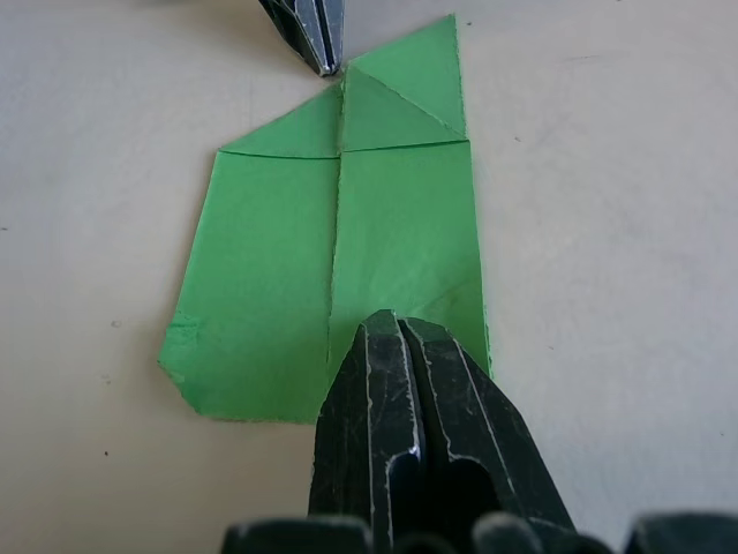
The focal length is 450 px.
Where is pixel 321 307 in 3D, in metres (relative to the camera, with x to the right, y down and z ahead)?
(-0.012, 0.009, 0.112)

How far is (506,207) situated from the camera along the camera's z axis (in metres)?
0.12

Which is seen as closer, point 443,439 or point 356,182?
point 443,439

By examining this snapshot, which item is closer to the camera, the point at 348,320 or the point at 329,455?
the point at 329,455

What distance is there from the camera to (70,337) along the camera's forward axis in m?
0.12

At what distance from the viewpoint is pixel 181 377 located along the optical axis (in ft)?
0.35

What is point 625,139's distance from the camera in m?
0.13

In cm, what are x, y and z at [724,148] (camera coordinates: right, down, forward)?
(10.0, -3.5, 12.6)

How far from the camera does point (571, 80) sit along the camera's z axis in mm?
140

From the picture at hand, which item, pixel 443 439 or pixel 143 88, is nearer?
pixel 443 439

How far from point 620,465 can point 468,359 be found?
4.8cm

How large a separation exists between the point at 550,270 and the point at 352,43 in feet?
0.35

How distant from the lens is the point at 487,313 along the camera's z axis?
0.359 ft

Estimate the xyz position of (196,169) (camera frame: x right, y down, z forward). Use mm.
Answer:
(-55, -33, 143)

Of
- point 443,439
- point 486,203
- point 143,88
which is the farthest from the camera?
point 143,88

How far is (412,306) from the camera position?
10.7 centimetres

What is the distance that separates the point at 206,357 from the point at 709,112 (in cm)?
15.8

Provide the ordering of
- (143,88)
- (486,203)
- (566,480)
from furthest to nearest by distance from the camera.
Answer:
(143,88), (486,203), (566,480)

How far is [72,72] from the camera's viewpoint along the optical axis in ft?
0.55

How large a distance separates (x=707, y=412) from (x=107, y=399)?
0.453ft

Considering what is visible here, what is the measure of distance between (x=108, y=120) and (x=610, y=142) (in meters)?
0.16

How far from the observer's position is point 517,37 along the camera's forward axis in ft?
0.49

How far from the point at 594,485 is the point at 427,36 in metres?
0.14
